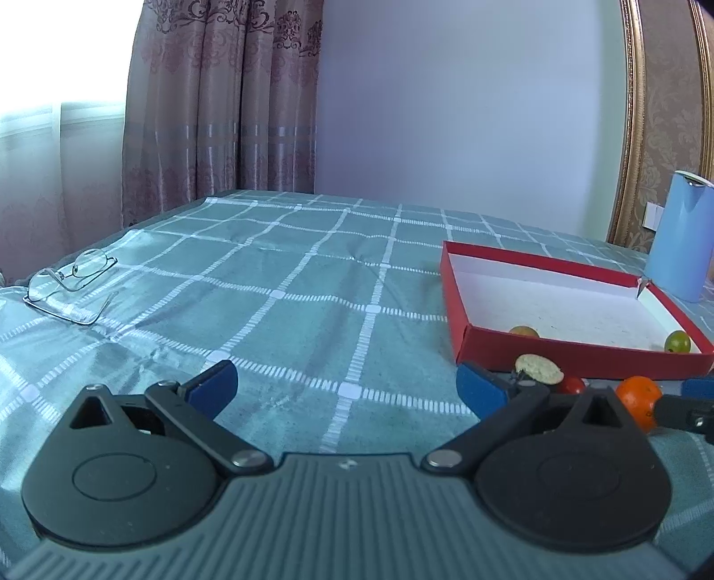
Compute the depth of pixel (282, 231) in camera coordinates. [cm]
I'd say 46.9 centimetres.

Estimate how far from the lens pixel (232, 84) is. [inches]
It's 32.8 inches away.

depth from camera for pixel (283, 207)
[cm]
Maybe 59.6 centimetres.

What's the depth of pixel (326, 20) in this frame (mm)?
It's 1099 millimetres away.

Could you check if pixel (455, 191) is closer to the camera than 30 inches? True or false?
false

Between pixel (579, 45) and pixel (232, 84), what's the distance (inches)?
Just about 47.8 inches.

